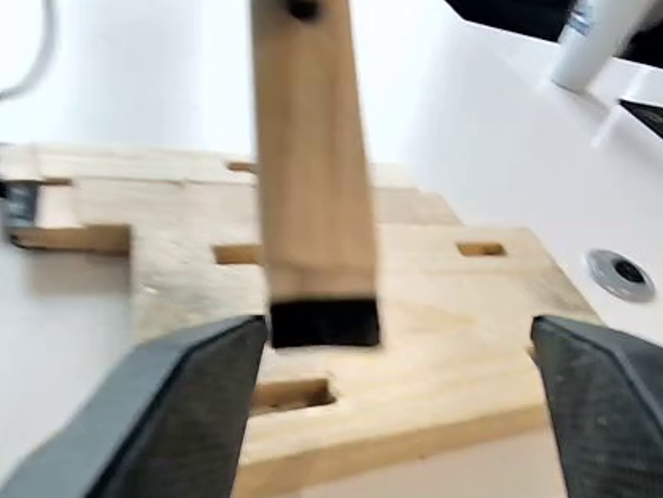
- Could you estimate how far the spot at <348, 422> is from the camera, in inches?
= 6.8
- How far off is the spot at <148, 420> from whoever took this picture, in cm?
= 6.2
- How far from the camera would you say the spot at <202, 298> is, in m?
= 0.207
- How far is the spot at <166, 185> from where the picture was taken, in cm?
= 26.3
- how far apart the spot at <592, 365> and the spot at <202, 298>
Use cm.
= 16.6
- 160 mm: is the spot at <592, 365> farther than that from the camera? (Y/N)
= N
